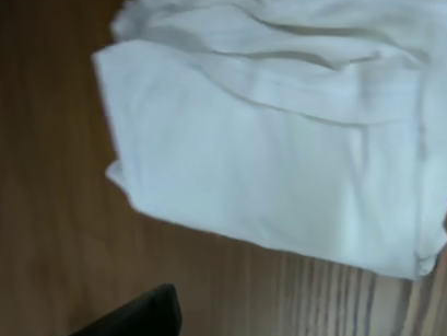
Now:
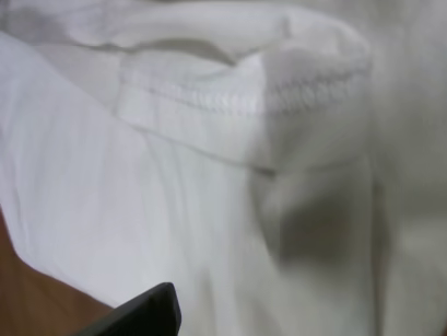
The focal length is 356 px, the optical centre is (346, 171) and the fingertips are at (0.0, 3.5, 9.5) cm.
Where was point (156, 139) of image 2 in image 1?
[271, 110]
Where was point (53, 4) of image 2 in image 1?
[197, 26]
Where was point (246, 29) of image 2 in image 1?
[351, 51]
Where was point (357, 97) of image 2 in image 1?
[415, 89]
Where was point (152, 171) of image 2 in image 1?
[260, 129]
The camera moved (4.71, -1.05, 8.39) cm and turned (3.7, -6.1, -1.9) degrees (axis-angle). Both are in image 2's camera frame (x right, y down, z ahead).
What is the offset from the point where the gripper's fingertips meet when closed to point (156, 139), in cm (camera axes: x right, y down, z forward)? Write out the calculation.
Same point in image 1: (271, 110)
Lens distortion: small
With the camera's turn undone = (271, 110) rotated by (-3.7, 6.1, 1.9) degrees = (312, 132)
Shift in x = 312 - 156 = 156 px
Pixels from centre = 312 - 346 = -34 px
Depth = (focal length * move right - pixels from centre * move ahead) / shift = (356 * 4.71 - (-34) * 8.39) / 156 = (1676.76 - (-285.26)) / 156 = 1962.02 / 156 = 12.6 cm
Right of the camera = (x - centre x) * depth / focal length = (156 - 346) * 12.6 / 356 = -6.7 cm
Down from the camera = (y - centre y) * depth / focal length = (139 - 171) * 12.6 / 356 = -1.1 cm
Offset = (right, down, depth) - fingertips = (-6.7, -1.1, 12.6) - (0.0, 3.5, 9.5) = (-6.7, -4.6, 3.1) cm
Is that point where the fingertips would close? no
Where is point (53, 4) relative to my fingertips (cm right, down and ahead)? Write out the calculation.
Same point in image 1: (197, 26)
Lens distortion: small
With the camera's turn undone = (197, 26) rotated by (-3.7, 6.1, 1.9) degrees = (247, 53)
Shift in x = 247 - 53 = 194 px
Pixels from centre = 247 - 346 = -99 px
Depth = (focal length * move right - pixels from centre * move ahead) / shift = (356 * 4.71 - (-99) * 8.39) / 194 = (1676.76 - (-830.61)) / 194 = 2507.37 / 194 = 12.9 cm
Right of the camera ≈ -10.8 cm
Down from the camera ≈ -6.1 cm
Offset = (right, down, depth) - fingertips = (-10.8, -6.1, 12.9) - (0.0, 3.5, 9.5) = (-10.8, -9.6, 3.4) cm
Is that point where the fingertips would close? no
